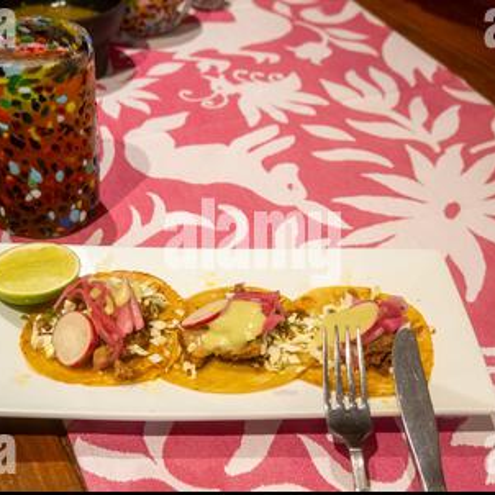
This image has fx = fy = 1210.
the metal knife - width:
2 cm
